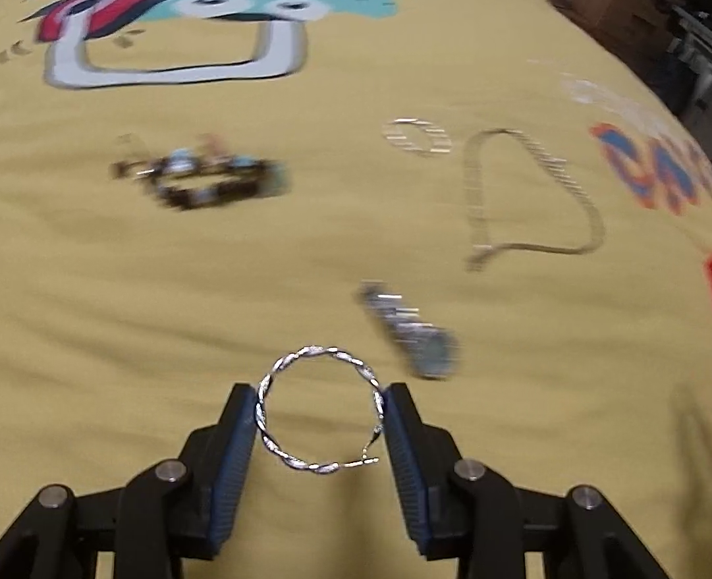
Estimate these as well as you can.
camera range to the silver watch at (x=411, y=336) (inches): 7
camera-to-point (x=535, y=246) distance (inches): 9
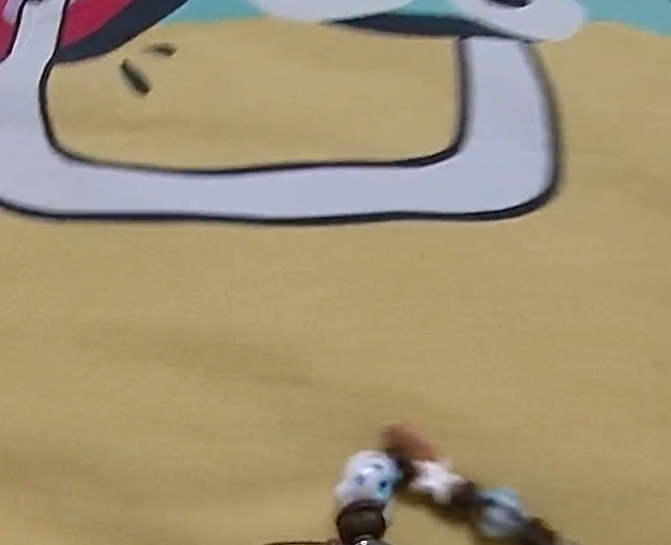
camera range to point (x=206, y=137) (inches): 9
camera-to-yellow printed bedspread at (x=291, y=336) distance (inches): 6
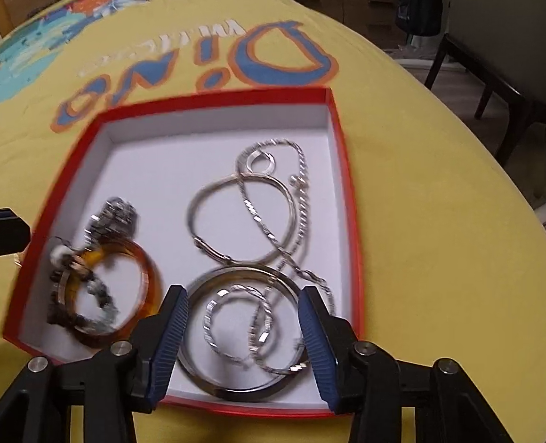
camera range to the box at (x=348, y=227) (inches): 6
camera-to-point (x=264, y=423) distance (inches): 4
